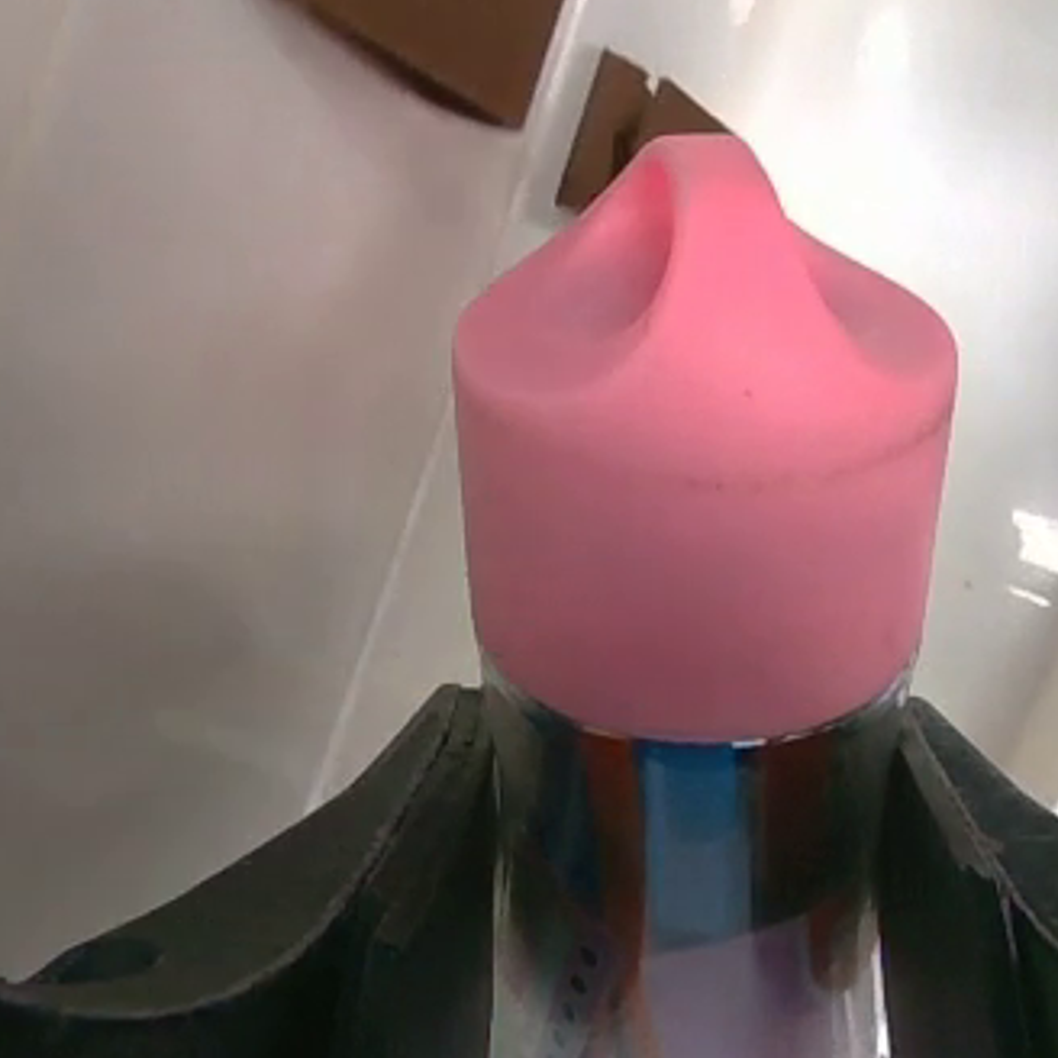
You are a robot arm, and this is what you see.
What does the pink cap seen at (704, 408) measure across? 3.9 cm
